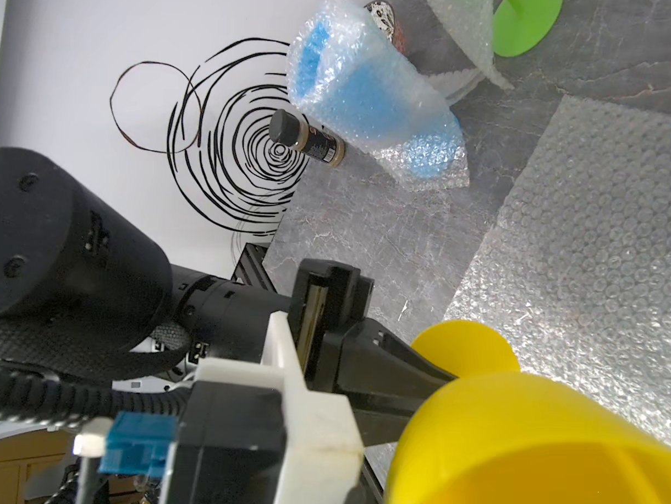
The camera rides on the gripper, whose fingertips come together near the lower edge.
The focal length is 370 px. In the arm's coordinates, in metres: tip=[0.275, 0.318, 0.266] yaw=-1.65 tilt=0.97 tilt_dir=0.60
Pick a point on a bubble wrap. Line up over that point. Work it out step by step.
Bubble wrap: pixel (355, 85)
Where the gripper would land: (611, 428)
Offset right in the image: about -0.118 m
Offset up in the image: about 0.246 m
Image right, in the arm's axes = (cos(yaw), sin(yaw)) = (cos(-1.65), sin(-1.65)) = (-0.079, -0.997)
Image up, in the arm's axes = (-sin(yaw), cos(yaw)) = (0.997, -0.079)
Move = offset right * image right + offset up * image up = -0.118 * (-0.079, -0.997) + 0.246 * (0.997, -0.079) = (0.255, 0.098) m
Target = tip + move = (0.275, 0.318) + (0.255, 0.098) = (0.530, 0.416) m
Length of the move = sqrt(0.255^2 + 0.098^2) = 0.273 m
Lined up already (within 0.02 m)? 0.273 >= 0.02, so no
